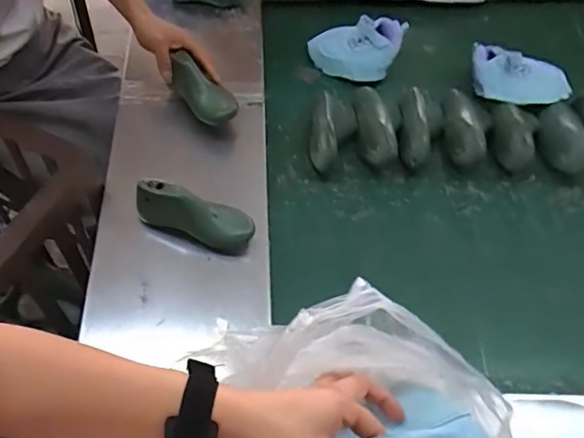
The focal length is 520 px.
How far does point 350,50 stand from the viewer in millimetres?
970

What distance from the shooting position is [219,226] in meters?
0.71

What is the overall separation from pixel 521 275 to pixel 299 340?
48.3cm

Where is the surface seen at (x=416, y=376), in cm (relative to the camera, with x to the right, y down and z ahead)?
(10.0, 13.1, 43.9)

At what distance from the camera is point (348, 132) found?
886 millimetres

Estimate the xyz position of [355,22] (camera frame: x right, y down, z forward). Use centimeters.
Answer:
(10.7, -35.2, 100.1)

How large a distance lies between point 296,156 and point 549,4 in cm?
59.1

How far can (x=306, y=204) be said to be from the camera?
805 mm

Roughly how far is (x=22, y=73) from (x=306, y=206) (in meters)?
0.58

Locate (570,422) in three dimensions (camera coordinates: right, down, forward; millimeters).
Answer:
(314, 237, 634)

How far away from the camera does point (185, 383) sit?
0.34 meters

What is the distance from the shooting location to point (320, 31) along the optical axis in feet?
3.30

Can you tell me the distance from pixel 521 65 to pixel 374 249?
1.311 ft

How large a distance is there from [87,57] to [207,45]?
23.9cm

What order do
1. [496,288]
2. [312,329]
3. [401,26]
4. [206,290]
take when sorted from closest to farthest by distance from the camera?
[312,329]
[206,290]
[496,288]
[401,26]

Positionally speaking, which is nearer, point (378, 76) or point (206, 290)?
point (206, 290)

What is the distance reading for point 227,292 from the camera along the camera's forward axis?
679 mm

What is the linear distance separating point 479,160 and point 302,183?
0.897 feet

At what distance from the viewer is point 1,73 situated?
892 mm

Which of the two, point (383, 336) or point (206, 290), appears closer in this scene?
point (383, 336)

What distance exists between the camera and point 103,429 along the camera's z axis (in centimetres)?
33.2

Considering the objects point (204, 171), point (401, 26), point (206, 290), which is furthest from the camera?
point (401, 26)

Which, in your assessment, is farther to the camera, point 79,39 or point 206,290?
point 79,39
